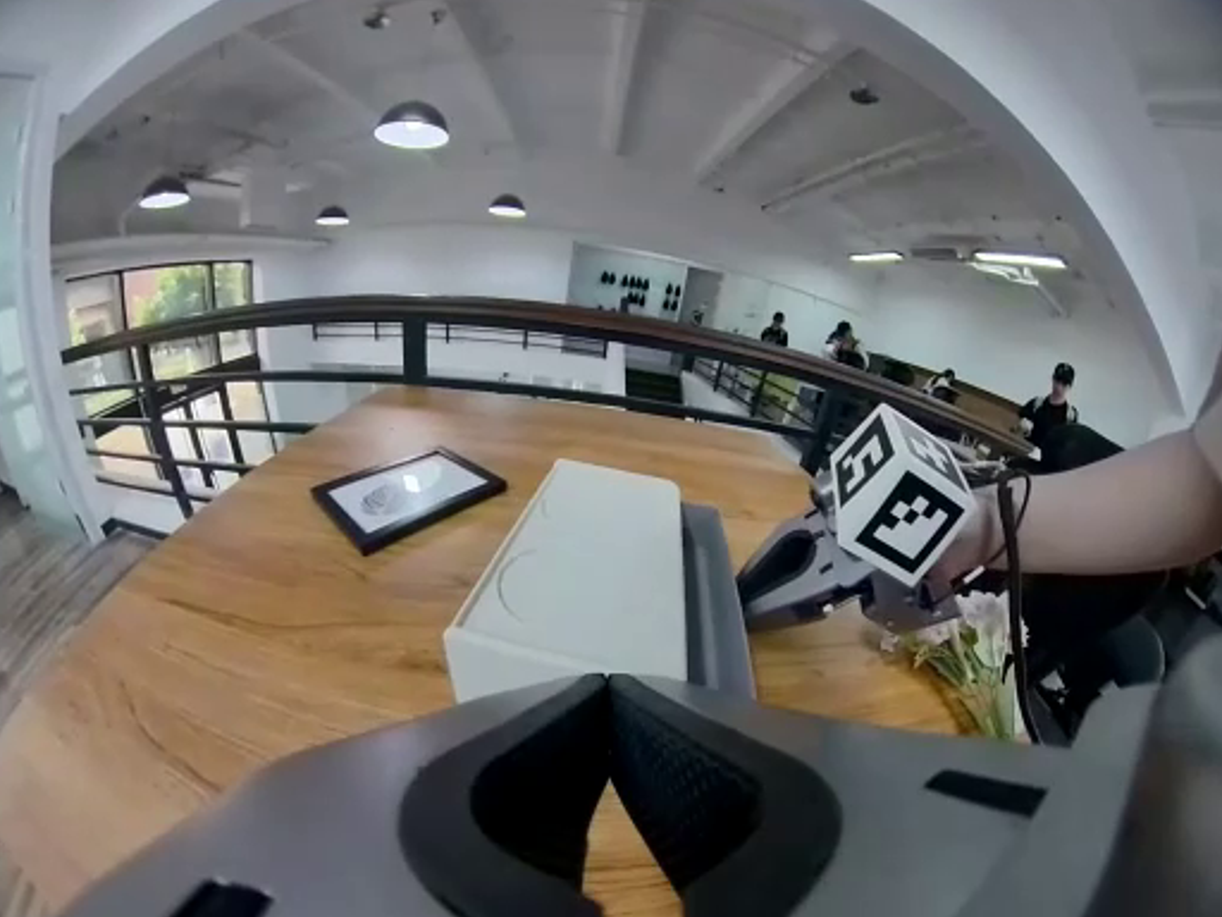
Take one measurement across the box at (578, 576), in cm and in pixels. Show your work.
True span ≈ 15.1 cm
Opposite edges: (477, 582), (684, 571)
Apparent span = √((684 − 477)² + (582 − 571)²) = 207 px
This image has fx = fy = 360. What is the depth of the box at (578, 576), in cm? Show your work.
Distance from the camera = focal length × true span ÷ apparent span = 360 × 15.1 ÷ 207 = 26.3 cm
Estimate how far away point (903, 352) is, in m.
4.62
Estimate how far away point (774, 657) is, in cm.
29.6
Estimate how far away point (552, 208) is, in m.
4.83
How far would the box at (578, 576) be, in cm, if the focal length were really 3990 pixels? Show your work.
Distance from the camera = focal length × true span ÷ apparent span = 3990 × 15.1 ÷ 207 = 291.1 cm
